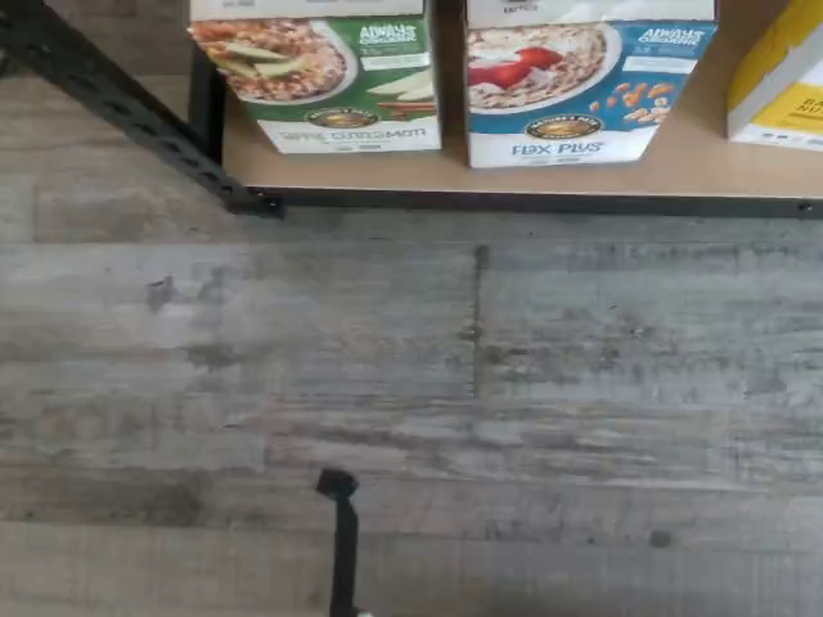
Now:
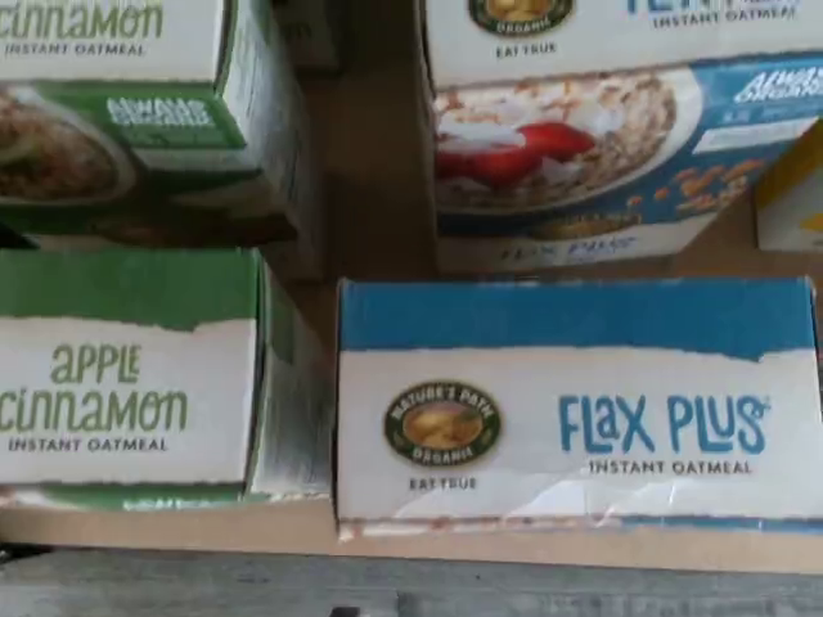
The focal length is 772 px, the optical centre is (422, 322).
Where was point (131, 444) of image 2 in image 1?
out of view
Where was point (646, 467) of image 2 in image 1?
out of view
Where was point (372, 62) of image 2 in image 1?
out of view
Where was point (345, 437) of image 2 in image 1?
out of view
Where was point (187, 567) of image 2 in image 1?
[333, 230]
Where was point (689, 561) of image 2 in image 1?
[673, 188]
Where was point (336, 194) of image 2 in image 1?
out of view
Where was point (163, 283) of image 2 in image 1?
out of view
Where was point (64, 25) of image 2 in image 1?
out of view
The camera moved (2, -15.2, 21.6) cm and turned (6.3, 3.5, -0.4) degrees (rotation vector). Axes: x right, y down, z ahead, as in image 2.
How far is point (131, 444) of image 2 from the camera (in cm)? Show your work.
In image 1: out of view, so can't triangulate
Depth by eye ≈ 19.6 cm
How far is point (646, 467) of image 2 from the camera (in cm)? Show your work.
In image 1: out of view, so can't triangulate
Depth by eye ≈ 19.0 cm
